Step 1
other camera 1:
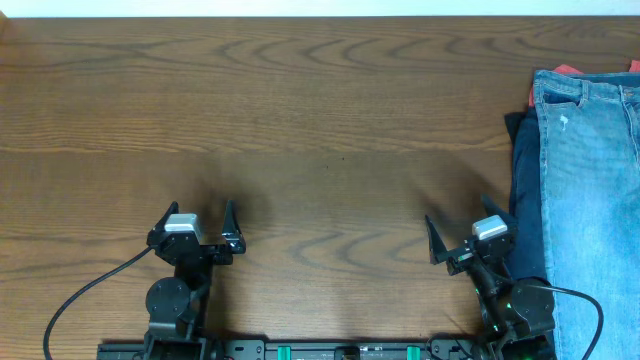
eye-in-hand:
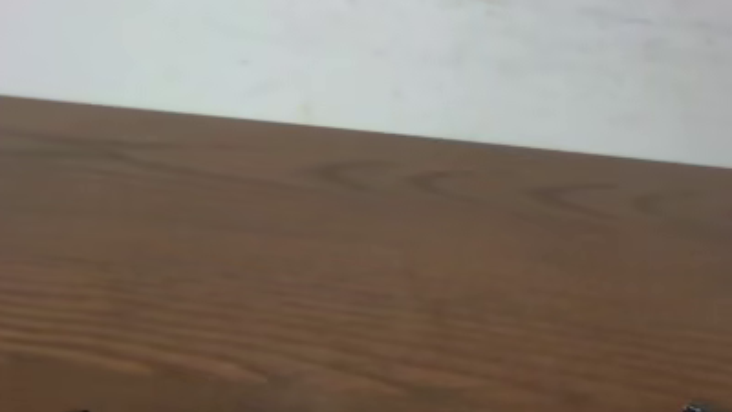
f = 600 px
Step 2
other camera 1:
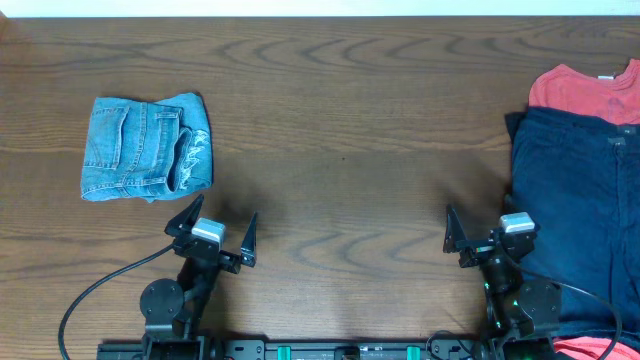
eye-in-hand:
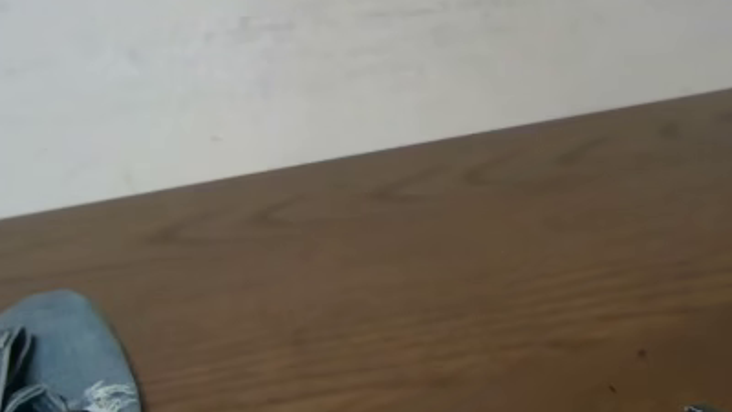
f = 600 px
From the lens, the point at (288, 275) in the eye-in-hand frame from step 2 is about 0.449 m away.
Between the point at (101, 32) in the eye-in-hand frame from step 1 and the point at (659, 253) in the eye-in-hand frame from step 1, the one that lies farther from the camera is the point at (101, 32) in the eye-in-hand frame from step 1.
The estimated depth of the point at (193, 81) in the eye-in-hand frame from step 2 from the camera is 0.568 m.
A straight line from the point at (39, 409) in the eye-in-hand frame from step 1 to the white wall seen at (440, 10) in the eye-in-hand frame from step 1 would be 0.451 m long.
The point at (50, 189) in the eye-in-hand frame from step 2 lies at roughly 0.576 m from the camera.
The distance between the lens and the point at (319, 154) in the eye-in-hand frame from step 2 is 0.632 m.
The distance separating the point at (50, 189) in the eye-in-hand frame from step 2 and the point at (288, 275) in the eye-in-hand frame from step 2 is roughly 0.282 m.
